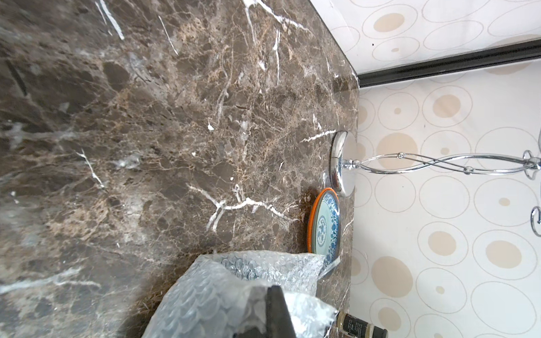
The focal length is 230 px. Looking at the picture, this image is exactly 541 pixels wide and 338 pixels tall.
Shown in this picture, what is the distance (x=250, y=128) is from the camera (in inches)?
10.74

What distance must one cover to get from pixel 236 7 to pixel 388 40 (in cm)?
46.0

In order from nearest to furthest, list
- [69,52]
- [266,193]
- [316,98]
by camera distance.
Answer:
[69,52]
[266,193]
[316,98]

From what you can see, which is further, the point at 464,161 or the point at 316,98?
the point at 464,161

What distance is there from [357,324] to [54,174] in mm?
628

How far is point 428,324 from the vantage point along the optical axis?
2.013 ft

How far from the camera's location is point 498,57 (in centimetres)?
55.2

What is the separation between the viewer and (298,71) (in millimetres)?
367

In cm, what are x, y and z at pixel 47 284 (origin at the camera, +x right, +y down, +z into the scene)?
(-12.7, 6.2, 12.6)

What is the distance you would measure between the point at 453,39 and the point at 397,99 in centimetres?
17.6

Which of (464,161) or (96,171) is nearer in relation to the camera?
(96,171)

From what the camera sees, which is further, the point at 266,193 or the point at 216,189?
the point at 266,193

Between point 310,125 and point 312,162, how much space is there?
0.06 meters

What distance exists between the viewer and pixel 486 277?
1.835 feet

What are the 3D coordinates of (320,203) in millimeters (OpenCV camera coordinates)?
(85, 56, 396)

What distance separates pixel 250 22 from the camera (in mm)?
267

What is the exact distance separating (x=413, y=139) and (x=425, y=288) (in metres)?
0.38

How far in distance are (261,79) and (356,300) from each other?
70.0 centimetres

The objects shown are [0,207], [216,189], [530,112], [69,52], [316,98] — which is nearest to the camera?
[0,207]

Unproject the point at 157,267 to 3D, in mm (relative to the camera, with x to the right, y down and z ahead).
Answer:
(-91, 74, 180)

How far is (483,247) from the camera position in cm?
56.5

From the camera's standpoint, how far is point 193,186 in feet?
0.68

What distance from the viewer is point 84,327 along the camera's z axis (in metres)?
0.14
